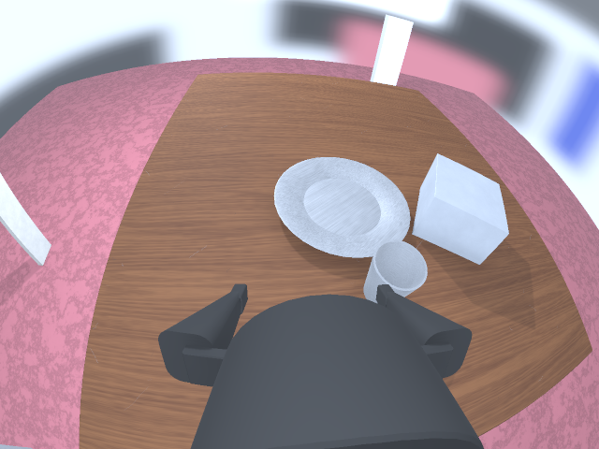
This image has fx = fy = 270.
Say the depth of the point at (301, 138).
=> Approx. 0.617 m
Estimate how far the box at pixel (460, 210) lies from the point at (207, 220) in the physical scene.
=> Approx. 0.415 m
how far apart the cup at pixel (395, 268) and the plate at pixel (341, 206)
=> Approx. 0.158 m
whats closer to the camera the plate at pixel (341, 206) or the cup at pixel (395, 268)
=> The cup
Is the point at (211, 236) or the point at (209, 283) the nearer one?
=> The point at (209, 283)
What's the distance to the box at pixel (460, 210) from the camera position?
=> Approx. 0.375 m
